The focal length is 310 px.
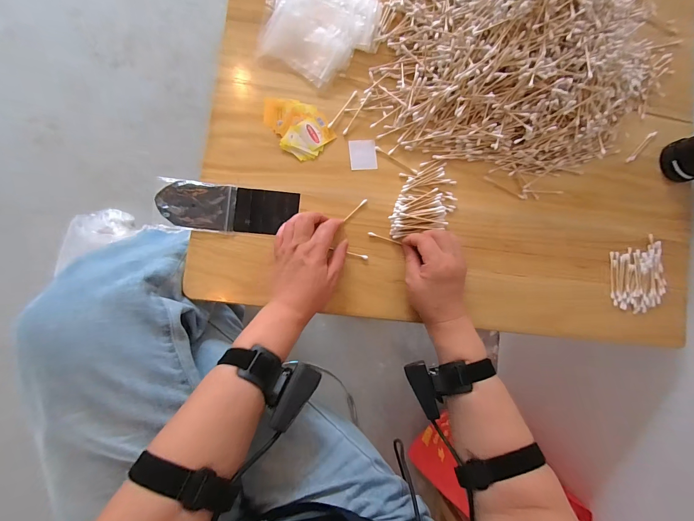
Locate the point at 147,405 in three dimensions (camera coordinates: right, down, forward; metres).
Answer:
(-0.204, 0.148, 0.320)

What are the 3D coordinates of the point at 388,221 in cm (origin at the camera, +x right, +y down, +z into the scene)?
(6.0, -5.5, 44.7)

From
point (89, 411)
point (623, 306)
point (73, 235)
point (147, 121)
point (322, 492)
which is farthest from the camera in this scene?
point (147, 121)

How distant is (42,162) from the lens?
85.4 centimetres

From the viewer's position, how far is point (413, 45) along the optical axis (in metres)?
0.450

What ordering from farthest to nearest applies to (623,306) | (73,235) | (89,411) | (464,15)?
(73,235) > (623,306) > (464,15) > (89,411)

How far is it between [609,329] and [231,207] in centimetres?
59.3

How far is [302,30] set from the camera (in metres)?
0.433

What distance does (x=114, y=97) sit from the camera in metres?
0.895

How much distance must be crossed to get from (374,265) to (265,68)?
30.8cm

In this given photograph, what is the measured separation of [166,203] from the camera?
402 mm

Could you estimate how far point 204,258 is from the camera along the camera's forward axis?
41.2 centimetres

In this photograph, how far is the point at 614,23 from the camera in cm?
44.0

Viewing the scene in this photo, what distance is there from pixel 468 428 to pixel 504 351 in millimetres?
694

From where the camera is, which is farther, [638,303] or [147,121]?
[147,121]

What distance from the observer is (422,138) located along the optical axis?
0.457m

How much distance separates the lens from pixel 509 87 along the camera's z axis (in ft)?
1.443

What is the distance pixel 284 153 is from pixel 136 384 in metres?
0.324

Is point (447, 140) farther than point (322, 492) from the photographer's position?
Yes

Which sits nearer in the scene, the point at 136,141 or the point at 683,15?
the point at 683,15

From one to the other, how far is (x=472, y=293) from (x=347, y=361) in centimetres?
57.4

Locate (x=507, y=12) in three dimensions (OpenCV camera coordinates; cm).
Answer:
(20.9, -32.2, 40.6)

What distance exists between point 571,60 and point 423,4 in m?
0.217
